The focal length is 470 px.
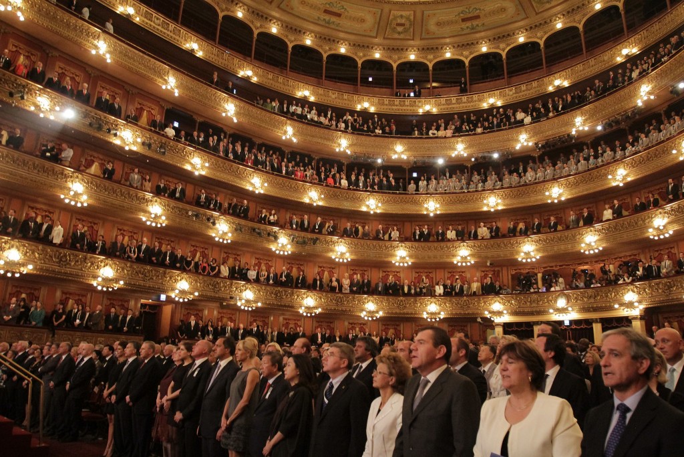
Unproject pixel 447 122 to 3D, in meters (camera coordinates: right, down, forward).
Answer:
(5.93, -5.99, 26.73)

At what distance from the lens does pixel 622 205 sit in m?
20.4

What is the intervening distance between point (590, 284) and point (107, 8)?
2195 cm

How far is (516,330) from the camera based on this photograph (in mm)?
21422

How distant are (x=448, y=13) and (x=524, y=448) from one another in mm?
27343

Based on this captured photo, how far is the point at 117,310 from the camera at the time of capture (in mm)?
17000

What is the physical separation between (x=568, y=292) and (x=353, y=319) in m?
9.64

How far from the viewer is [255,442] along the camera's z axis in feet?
15.2

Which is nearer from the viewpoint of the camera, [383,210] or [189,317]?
[189,317]

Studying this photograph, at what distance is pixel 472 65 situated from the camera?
1115 inches

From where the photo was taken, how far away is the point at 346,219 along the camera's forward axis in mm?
24406

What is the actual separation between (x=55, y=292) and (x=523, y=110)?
23.0m

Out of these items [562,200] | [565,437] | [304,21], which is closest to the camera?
[565,437]

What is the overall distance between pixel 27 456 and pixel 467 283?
19.7 metres

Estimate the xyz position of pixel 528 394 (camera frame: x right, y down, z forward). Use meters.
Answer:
(0.98, 0.88, 2.51)

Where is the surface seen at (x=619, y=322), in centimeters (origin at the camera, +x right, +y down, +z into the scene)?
(1094, 369, 1870)

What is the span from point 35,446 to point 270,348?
3599mm

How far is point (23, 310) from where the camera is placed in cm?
1371

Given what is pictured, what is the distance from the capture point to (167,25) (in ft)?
65.3

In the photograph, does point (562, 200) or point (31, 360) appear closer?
point (31, 360)

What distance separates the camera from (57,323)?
1410cm

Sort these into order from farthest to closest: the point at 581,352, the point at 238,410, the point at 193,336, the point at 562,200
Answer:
1. the point at 562,200
2. the point at 193,336
3. the point at 581,352
4. the point at 238,410

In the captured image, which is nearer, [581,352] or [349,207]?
[581,352]
